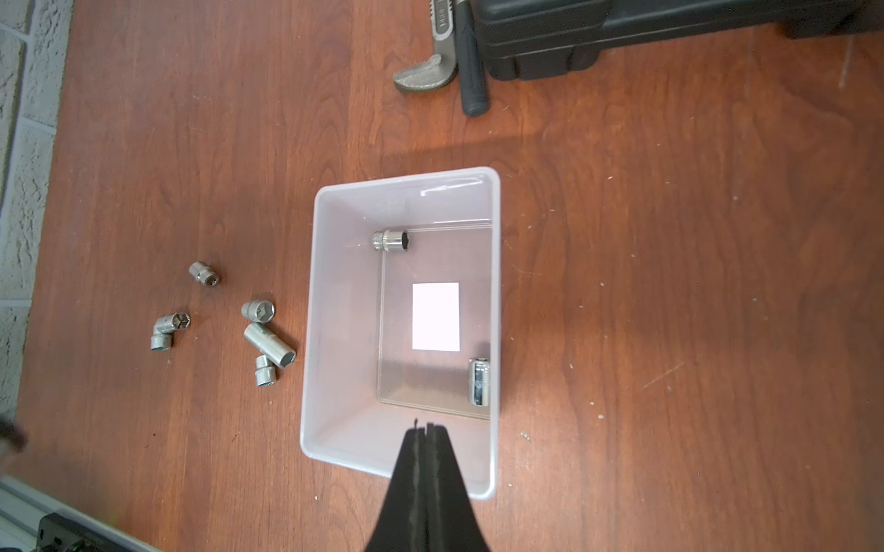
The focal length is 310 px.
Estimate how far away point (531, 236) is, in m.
0.212
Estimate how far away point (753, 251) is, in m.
0.174
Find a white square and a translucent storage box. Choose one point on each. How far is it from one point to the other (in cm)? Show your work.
White square: at (434, 300), depth ≈ 22.8 cm
Translucent storage box: at (403, 313), depth ≈ 23.6 cm
Offset in the image plane ≈ 2.5 cm
Depth offset = 23.6 − 22.8 = 0.8 cm
Distance = √(offset in the image plane² + depth offset²) = √(2.5² + 0.8²) = 2.6 cm
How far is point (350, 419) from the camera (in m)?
0.207
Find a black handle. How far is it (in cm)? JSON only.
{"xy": [474, 93], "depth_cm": 22.5}
